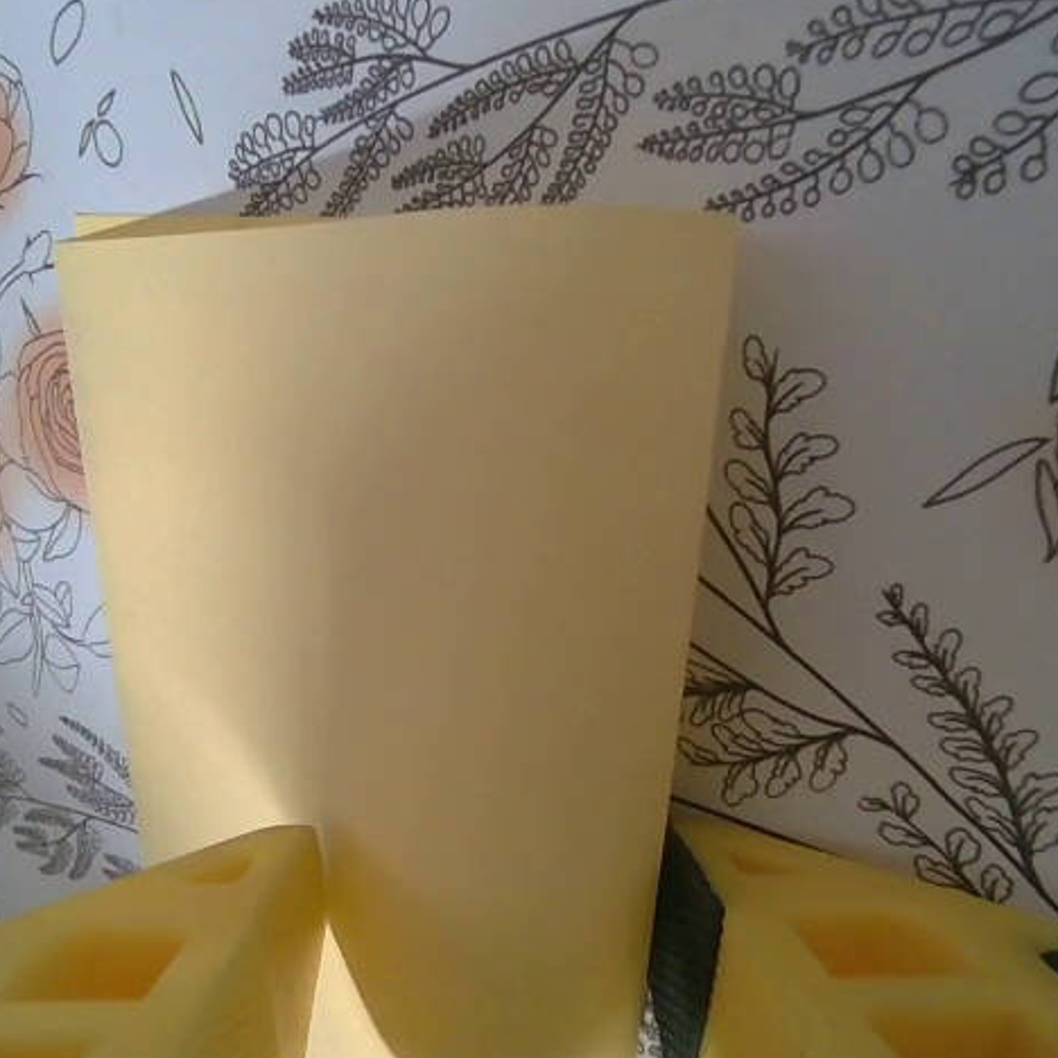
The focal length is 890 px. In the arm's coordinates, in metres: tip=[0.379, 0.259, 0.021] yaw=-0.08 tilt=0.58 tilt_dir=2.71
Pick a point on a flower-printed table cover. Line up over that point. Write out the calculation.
Flower-printed table cover: at (943, 672)
Going straight down, the gripper lands at: (492, 862)
Gap right in the picture ≈ 0.040 m
Gap up in the picture ≈ 0.027 m
Picture right, in the arm's axes = (cos(yaw), sin(yaw)) = (cos(-0.08), sin(-0.08)) = (0.997, -0.080)
Picture up, in the arm's axes = (-sin(yaw), cos(yaw)) = (0.080, 0.997)
Move = gap right × picture right + gap up × picture up = 0.040 × (0.997, -0.080) + 0.027 × (0.080, 0.997) = (0.042, 0.024) m
Target = tip + move = (0.379, 0.259) + (0.042, 0.024) = (0.421, 0.283) m
Distance to move = √(0.042² + 0.024²) = 0.048 m
Lined up before moving (within 0.02 m)? 0.048 ≥ 0.02, so no
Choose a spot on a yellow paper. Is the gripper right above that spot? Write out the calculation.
Yellow paper: at (396, 453)
Going straight down, the gripper lands at: (492, 862)
Gap right in the picture ≈ -0.011 m
Gap up in the picture ≈ 0.043 m
Picture right, in the arm's axes = (cos(yaw), sin(yaw)) = (cos(-0.08), sin(-0.08)) = (0.997, -0.080)
Picture up, in the arm's axes = (-sin(yaw), cos(yaw)) = (0.080, 0.997)
Move = gap right × picture right + gap up × picture up = -0.011 × (0.997, -0.080) + 0.043 × (0.080, 0.997) = (-0.008, 0.044) m
Target = tip + move = (0.379, 0.259) + (-0.008, 0.044) = (0.371, 0.303) m
Distance to move = √((-0.008)² + 0.044²) = 0.045 m
Lined up (within 0.02 m)? 0.045 ≥ 0.02, so no
